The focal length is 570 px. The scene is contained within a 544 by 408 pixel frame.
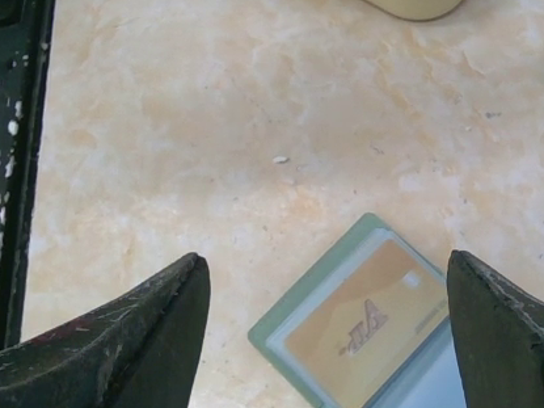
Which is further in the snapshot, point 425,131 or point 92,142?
point 92,142

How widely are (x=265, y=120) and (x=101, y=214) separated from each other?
0.124 meters

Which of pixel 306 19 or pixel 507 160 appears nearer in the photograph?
pixel 507 160

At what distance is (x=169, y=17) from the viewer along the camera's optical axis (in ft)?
1.475

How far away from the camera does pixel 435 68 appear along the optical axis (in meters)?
0.389

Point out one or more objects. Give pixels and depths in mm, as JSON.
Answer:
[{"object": "yellow-orange card", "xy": [370, 323], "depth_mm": 310}]

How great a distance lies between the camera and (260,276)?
34.5cm

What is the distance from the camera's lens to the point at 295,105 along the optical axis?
0.395 metres

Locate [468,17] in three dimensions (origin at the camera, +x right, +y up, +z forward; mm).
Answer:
(147, 139, 404)

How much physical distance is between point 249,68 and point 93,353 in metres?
0.349

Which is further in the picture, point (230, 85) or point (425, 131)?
point (230, 85)

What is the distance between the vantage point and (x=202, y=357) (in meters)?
0.331

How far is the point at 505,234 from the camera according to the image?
32.9 cm

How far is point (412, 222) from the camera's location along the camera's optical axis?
343 mm

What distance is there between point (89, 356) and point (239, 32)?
1.240 feet

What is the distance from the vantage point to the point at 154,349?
108 mm

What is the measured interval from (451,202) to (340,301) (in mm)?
96

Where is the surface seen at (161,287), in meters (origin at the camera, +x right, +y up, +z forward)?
(-0.022, -0.017, 0.118)
